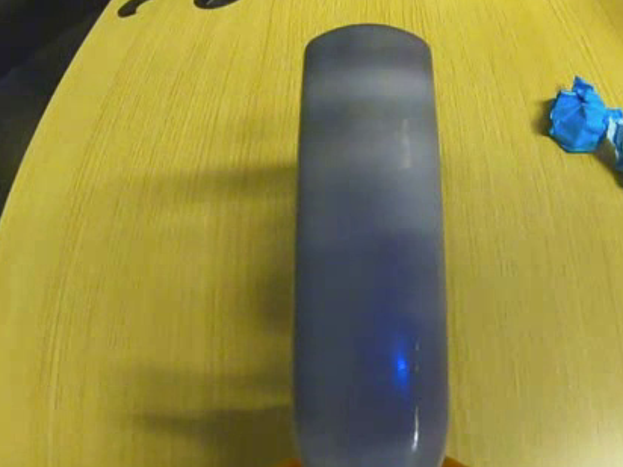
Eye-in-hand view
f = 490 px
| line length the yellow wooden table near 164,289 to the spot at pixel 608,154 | 0.270 m |
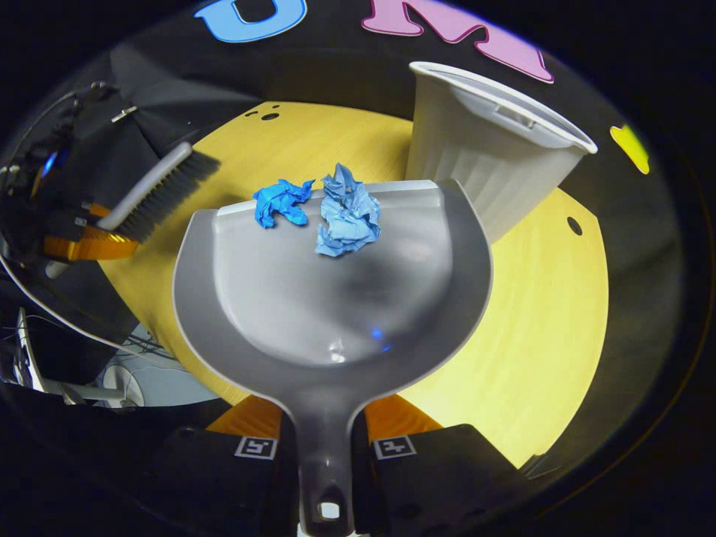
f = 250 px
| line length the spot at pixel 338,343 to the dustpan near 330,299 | 0.032 m |
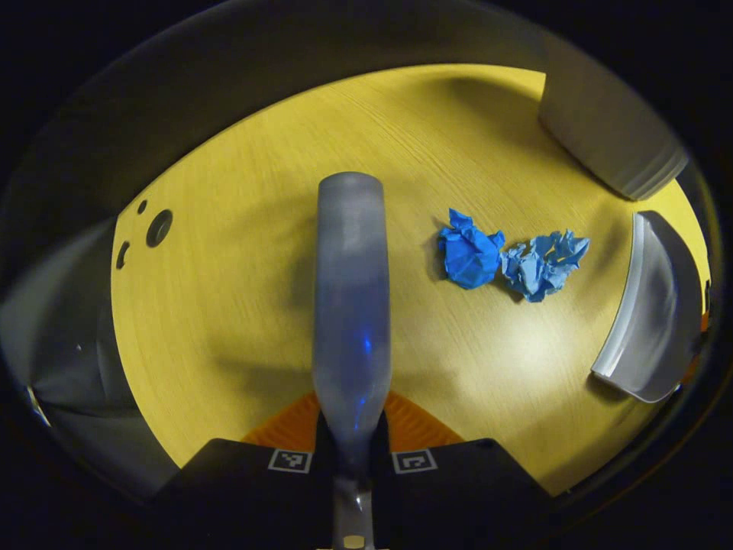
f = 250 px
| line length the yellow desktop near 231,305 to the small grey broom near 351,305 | 0.118 m |
